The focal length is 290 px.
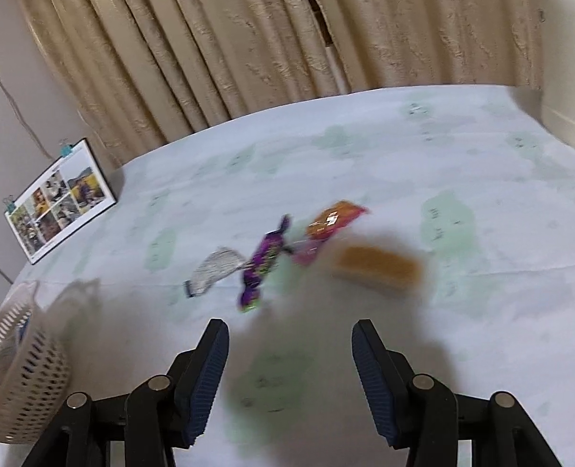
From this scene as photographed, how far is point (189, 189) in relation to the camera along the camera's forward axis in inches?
14.71

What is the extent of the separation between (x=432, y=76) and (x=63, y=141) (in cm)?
138.0

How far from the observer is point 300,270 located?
0.679 ft

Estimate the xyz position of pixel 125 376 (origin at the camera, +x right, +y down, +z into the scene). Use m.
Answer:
(-0.127, 0.109, 0.182)

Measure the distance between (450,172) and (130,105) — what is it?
3.418 ft

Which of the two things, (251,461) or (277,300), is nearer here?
(251,461)

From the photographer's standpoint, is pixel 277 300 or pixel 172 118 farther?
pixel 172 118

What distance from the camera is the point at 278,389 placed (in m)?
0.145

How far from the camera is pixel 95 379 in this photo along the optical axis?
0.616ft

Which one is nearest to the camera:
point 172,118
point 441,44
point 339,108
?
point 339,108

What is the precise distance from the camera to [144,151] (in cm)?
103.7

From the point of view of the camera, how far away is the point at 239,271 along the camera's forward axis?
0.228 meters

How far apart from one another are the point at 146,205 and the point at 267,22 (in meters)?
0.577

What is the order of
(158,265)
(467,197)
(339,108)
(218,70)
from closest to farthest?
1. (467,197)
2. (158,265)
3. (339,108)
4. (218,70)

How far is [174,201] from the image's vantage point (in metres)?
0.368

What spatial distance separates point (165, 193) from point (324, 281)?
305 mm

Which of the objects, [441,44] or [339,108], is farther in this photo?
[441,44]

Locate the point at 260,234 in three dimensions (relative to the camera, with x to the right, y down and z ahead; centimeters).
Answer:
(-2.3, 0.1, 25.0)

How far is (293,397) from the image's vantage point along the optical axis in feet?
0.456

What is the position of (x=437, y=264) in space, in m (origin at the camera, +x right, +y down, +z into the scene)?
(0.095, 0.019, 0.167)

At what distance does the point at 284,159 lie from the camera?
1.104ft

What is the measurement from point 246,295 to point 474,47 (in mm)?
889

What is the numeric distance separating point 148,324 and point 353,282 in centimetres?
16.9
